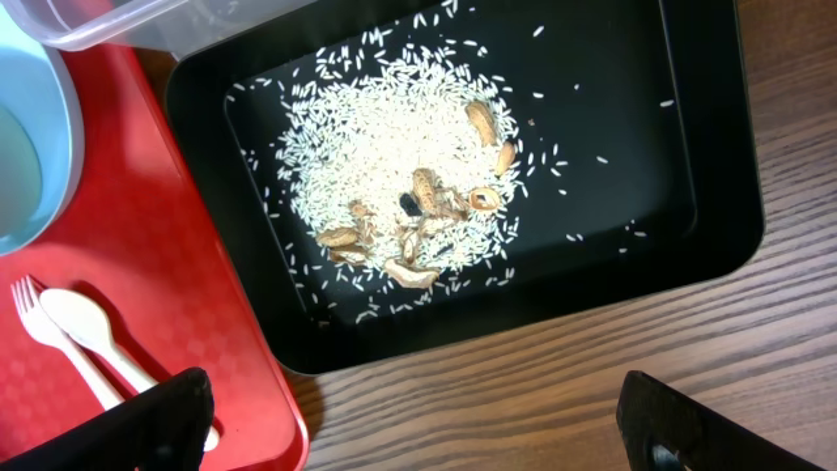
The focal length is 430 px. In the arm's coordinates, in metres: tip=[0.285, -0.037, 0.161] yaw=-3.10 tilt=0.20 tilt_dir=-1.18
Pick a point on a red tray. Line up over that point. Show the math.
Red tray: pixel (128, 249)
Spot straight below the gripper: (435, 228)
Gap right in the picture ≈ -0.207 m
Gap up in the picture ≈ -0.020 m
Picture right, in the arm's axes = (cos(yaw), sin(yaw)) = (cos(-3.10), sin(-3.10)) = (-0.999, -0.042)
Picture up, in the arm's axes = (-sin(yaw), cos(yaw)) = (0.042, -0.999)
Move = gap right × picture right + gap up × picture up = -0.207 × (-0.999, -0.042) + (-0.020) × (0.042, -0.999) = (0.206, 0.029) m
Goal = tip + move = (0.285, -0.037) + (0.206, 0.029) = (0.491, -0.008) m
Distance to move = √(0.206² + 0.029²) = 0.208 m
Lined up before the move (within 0.02 m)? 0.208 ≥ 0.02, so no
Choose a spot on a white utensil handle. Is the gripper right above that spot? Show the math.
White utensil handle: pixel (71, 348)
Spot straight below the gripper: (435, 228)
Gap right in the picture ≈ -0.261 m
Gap up in the picture ≈ -0.095 m
Picture right, in the arm's axes = (cos(yaw), sin(yaw)) = (cos(-3.10), sin(-3.10)) = (-0.999, -0.042)
Picture up, in the arm's axes = (-sin(yaw), cos(yaw)) = (0.042, -0.999)
Move = gap right × picture right + gap up × picture up = -0.261 × (-0.999, -0.042) + (-0.095) × (0.042, -0.999) = (0.257, 0.106) m
Goal = tip + move = (0.285, -0.037) + (0.257, 0.106) = (0.542, 0.069) m
Distance to move = √(0.257² + 0.106²) = 0.278 m
Lined up (within 0.02 m)? 0.278 ≥ 0.02, so no
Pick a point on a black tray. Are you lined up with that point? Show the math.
Black tray: pixel (646, 52)
Spot straight below the gripper: (435, 228)
Gap right in the picture ≈ 0.110 m
Gap up in the picture ≈ 0.097 m
Picture right, in the arm's axes = (cos(yaw), sin(yaw)) = (cos(-3.10), sin(-3.10)) = (-0.999, -0.042)
Picture up, in the arm's axes = (-sin(yaw), cos(yaw)) = (0.042, -0.999)
Move = gap right × picture right + gap up × picture up = 0.110 × (-0.999, -0.042) + 0.097 × (0.042, -0.999) = (-0.106, -0.102) m
Goal = tip + move = (0.285, -0.037) + (-0.106, -0.102) = (0.179, -0.139) m
Distance to move = √((-0.106)² + (-0.102)²) = 0.147 m
Lined up (within 0.02 m)? 0.147 ≥ 0.02, so no
